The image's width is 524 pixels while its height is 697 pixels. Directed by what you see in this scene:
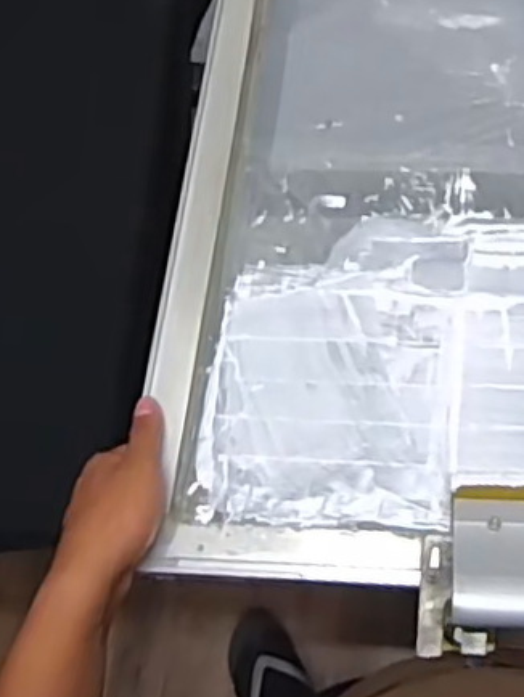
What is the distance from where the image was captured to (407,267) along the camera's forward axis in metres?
0.726

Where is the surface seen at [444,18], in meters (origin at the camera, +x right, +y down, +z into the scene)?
(0.167, -0.305, 0.818)

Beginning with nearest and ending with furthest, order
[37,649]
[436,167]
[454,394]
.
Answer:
[37,649] < [454,394] < [436,167]

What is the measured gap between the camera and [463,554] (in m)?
0.576

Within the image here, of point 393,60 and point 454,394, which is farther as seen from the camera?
point 393,60

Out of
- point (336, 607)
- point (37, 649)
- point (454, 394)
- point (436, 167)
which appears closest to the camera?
point (37, 649)

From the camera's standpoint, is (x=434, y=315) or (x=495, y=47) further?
(x=495, y=47)

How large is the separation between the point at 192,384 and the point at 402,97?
1.043 ft

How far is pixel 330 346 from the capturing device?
2.349 feet

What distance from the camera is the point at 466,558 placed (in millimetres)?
574

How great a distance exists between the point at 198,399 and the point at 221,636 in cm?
95.8

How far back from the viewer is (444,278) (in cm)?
71.7

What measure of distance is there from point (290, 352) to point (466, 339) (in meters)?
0.138

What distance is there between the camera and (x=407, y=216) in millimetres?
743

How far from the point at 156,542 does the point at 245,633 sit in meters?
0.930

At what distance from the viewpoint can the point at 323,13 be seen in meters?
0.850

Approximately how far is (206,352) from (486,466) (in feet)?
0.756

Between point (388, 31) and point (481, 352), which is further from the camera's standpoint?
point (388, 31)

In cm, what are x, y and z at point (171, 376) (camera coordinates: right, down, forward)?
(-6.5, 2.0, 70.8)

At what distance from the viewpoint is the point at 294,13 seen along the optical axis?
0.851 metres

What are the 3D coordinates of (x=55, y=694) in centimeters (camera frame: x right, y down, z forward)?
(-11.5, 19.8, 56.9)

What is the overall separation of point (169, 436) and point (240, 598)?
96.8 centimetres

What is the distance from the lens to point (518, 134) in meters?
0.756
